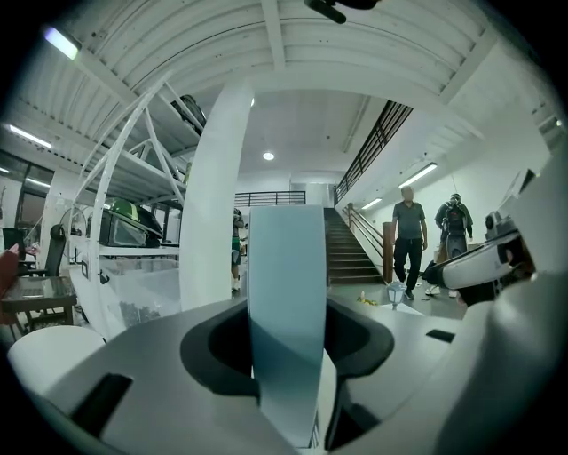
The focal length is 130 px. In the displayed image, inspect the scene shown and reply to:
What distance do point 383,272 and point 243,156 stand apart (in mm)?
7484

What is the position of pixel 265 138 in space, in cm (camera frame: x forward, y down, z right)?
(532.1, -411.5, -91.4)

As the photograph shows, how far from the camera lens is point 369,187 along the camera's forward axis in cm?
339.6

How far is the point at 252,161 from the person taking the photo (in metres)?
6.758

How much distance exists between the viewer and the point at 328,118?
13.946ft

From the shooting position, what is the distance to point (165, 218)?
5.142 meters

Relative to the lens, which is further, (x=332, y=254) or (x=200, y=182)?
(x=332, y=254)

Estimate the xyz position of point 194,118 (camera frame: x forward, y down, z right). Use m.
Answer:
(0.665, -0.773, -0.635)

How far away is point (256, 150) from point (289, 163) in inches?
74.75

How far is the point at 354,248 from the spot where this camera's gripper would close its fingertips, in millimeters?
3830

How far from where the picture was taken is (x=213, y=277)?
67.9cm

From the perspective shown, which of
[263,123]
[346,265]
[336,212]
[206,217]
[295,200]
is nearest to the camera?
[206,217]

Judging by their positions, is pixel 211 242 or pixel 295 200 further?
pixel 295 200

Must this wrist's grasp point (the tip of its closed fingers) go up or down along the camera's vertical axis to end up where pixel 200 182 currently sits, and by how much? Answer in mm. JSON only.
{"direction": "up", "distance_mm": 325}

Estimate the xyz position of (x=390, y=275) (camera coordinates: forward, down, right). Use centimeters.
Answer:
(223.1, 91.9, 211.5)

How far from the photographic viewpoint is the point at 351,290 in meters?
2.102

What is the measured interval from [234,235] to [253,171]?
6.504 meters

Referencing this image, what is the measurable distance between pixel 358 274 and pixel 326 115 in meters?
5.536

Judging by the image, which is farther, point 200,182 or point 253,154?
point 253,154

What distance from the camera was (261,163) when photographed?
22.806ft

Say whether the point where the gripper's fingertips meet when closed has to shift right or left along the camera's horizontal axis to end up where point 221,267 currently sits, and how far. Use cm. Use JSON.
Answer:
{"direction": "left", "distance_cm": 40.2}

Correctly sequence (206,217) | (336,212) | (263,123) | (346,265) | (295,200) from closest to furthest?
(206,217)
(346,265)
(263,123)
(336,212)
(295,200)

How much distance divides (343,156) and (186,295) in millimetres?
8055

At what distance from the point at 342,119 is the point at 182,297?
659.9 centimetres

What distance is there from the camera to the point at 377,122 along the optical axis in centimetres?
237.7

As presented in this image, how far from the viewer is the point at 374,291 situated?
76.86 inches

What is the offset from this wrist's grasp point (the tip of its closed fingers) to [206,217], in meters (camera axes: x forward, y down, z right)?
(0.539, -0.119, -0.431)
